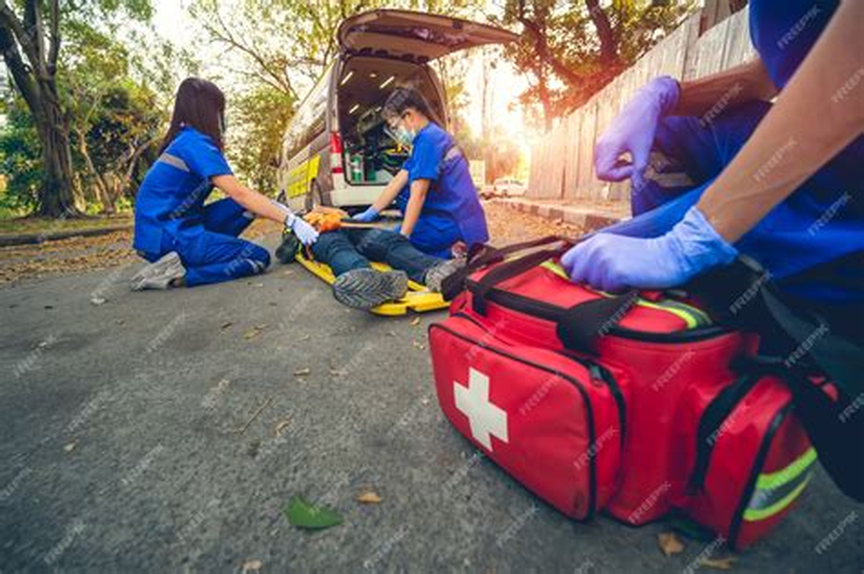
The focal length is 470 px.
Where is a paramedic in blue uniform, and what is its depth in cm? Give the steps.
Pixel: (183, 206)
Opposite edges: (194, 79), (203, 283)
Apparent size = sqrt((203 - 194)^2 + (283 - 79)^2) = 204 px
Real size: about 96.8 cm
Distance = focal length * real size / apparent size = 470 * 96.8 / 204 = 223.0 cm
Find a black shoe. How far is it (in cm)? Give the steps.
Pixel: (369, 288)
Opposite edges: (334, 292), (407, 285)
Apparent size = sqrt((407 - 334)^2 + (292 - 285)^2) = 73 px
Real size: about 23.1 cm
Distance = focal length * real size / apparent size = 470 * 23.1 / 73 = 148.7 cm
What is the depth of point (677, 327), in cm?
63.1
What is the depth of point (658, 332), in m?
0.626
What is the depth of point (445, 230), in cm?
213.2
